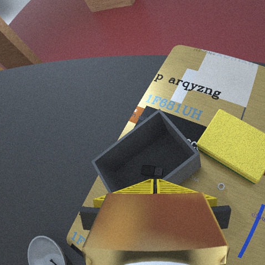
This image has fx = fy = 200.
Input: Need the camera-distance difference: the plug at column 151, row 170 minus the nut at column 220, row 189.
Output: Roughly 38 millimetres
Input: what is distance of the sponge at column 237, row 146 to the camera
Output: Roughly 244 millimetres
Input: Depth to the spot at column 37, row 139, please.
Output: Roughly 422 millimetres
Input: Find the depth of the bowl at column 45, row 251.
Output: Roughly 304 millimetres
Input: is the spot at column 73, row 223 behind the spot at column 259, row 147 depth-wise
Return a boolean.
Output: True
